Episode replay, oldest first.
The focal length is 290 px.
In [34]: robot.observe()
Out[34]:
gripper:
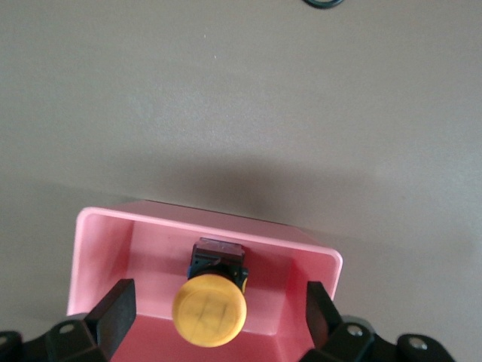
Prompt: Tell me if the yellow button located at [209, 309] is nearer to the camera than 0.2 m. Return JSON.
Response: {"estimate": true}

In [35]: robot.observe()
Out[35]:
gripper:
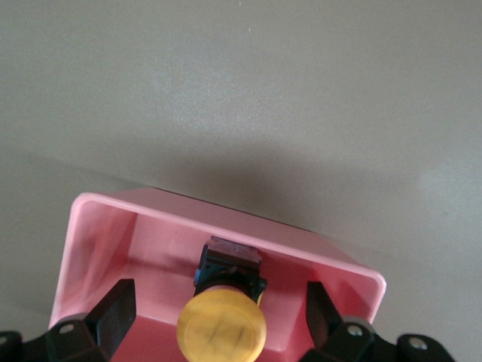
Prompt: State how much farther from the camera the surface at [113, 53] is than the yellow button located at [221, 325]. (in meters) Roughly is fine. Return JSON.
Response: {"estimate_m": 0.06}

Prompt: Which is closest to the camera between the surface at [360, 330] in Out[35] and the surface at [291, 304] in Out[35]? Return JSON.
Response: {"estimate": "surface at [360, 330] in Out[35]"}

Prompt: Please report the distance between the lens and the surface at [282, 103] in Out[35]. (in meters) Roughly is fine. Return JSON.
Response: {"estimate_m": 0.19}

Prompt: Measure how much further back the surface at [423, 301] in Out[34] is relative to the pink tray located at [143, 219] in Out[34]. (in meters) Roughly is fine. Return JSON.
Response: {"estimate_m": 0.09}

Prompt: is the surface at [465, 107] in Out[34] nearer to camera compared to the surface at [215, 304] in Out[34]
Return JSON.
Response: {"estimate": false}

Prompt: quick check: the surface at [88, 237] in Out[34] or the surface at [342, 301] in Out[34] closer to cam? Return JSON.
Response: {"estimate": "surface at [88, 237] in Out[34]"}

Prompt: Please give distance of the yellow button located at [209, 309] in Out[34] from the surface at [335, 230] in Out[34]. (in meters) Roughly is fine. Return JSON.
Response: {"estimate_m": 0.12}

